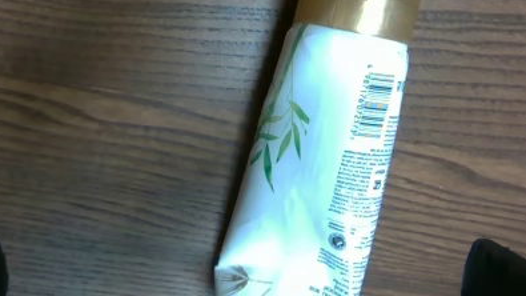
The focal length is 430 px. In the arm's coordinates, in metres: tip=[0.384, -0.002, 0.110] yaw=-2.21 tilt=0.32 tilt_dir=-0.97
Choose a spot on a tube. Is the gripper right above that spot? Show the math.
Tube: at (293, 262)
Spot straight below the gripper: (201, 142)
Error right in the picture ≈ 0.039 m
Error up in the picture ≈ -0.048 m
Picture right, in the arm's axes = (cos(yaw), sin(yaw)) = (cos(-2.21), sin(-2.21)) = (-0.597, -0.803)
Picture up, in the arm's axes = (-sin(yaw), cos(yaw)) = (0.803, -0.597)
Move = error right · picture right + error up · picture up = 0.039 · (-0.597, -0.803) + (-0.048) · (0.803, -0.597) = (-0.062, -0.003) m
Target = tip + move = (0.384, -0.002) + (-0.062, -0.003) = (0.322, -0.005) m
Length of the move = √((-0.062)² + (-0.003)²) = 0.062 m
Lined up (within 0.02 m)? 0.062 ≥ 0.02, so no
